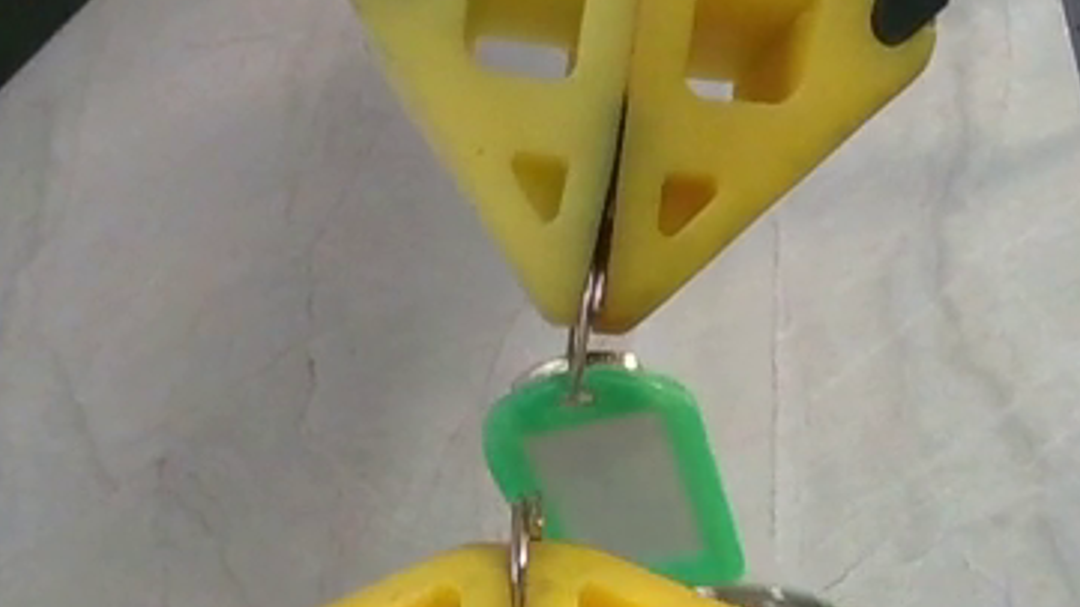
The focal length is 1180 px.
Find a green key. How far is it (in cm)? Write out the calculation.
Pixel: (611, 453)
Edges: (487, 417), (726, 495)
Apparent size = √((726 - 487)² + (495 - 417)²) = 251 px
Physical size ≈ 2.6 cm
Distance = focal length × physical size / apparent size = 1180 × 2.6 / 251 = 12.2 cm
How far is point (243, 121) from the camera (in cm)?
44.9
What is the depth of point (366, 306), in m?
0.377
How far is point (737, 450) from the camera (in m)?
0.311
